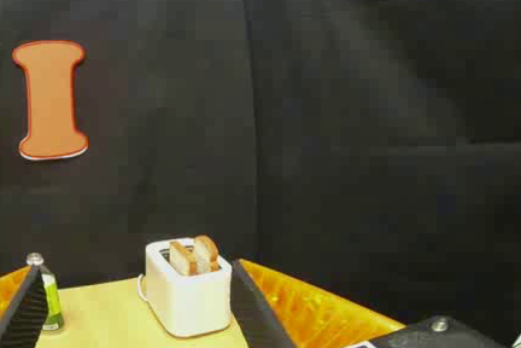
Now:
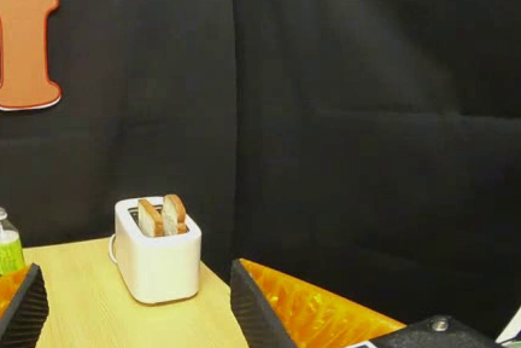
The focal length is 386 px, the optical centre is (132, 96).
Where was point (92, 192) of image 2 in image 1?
[121, 237]
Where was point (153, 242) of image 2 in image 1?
[187, 280]
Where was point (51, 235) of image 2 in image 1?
[83, 276]
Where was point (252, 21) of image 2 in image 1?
[268, 65]
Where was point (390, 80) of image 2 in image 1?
[401, 117]
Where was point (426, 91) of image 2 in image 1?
[435, 125]
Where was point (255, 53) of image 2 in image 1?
[271, 96]
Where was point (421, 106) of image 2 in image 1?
[431, 140]
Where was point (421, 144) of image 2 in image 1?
[433, 175]
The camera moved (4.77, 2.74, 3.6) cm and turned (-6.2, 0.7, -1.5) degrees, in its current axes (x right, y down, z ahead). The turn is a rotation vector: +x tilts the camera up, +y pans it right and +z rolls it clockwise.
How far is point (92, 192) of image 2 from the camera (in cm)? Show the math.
Match in image 1: (121, 237)
Lens distortion: too large to triangulate
Estimated depth ≈ 92.9 cm
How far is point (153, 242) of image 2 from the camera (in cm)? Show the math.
Match in image 1: (187, 280)
Lens distortion: too large to triangulate
Estimated depth ≈ 56.2 cm
